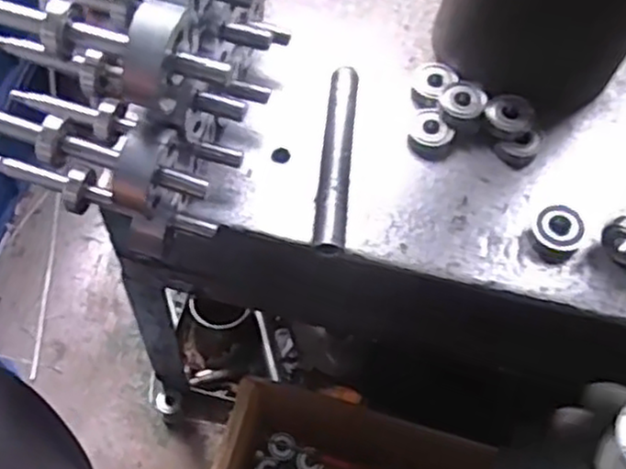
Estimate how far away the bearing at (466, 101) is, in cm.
48.8
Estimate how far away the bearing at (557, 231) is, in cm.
45.6
